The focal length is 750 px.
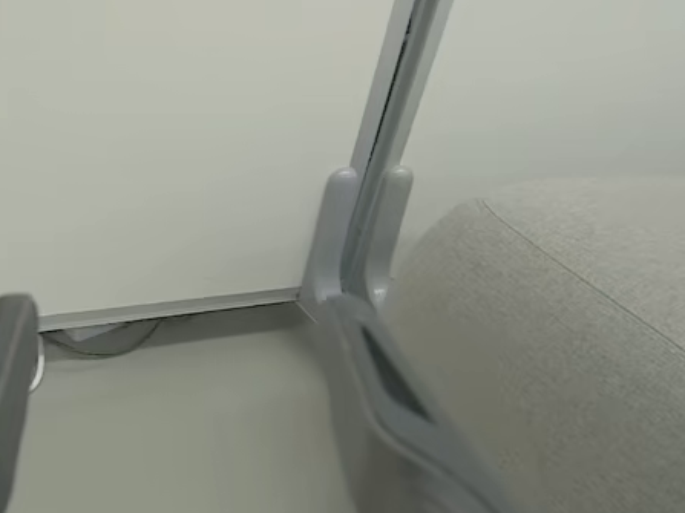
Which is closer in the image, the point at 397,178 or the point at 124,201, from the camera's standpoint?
the point at 124,201

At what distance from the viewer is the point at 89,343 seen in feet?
2.749

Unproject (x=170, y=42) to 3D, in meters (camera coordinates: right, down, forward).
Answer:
(-0.156, -0.198, 0.670)

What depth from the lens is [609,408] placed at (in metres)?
0.480

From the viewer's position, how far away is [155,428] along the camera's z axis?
76.0 centimetres

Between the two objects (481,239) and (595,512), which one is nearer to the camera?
(595,512)

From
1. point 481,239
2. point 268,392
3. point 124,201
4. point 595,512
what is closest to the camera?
point 595,512

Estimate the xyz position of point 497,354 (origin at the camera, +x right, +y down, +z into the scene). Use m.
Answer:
(0.107, 0.069, 0.552)

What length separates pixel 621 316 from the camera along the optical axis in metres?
0.500

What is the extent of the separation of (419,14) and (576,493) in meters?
0.518

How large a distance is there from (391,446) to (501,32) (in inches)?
33.76

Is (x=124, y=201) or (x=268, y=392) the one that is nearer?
(x=124, y=201)

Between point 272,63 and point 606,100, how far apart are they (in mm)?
488

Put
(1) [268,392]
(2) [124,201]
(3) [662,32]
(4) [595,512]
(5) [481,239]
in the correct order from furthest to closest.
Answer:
(3) [662,32]
(1) [268,392]
(2) [124,201]
(5) [481,239]
(4) [595,512]

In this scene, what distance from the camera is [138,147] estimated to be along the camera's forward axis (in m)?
0.706

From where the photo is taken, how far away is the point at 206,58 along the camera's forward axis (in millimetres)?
698

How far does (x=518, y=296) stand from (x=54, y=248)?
442mm

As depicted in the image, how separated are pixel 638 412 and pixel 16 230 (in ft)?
1.782

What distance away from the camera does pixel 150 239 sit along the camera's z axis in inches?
30.31

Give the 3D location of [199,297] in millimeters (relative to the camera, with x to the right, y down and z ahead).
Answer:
(-164, 48, 850)

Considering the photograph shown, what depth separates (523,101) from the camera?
3.118 ft

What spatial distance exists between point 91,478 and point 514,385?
400mm

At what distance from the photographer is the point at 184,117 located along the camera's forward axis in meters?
0.718
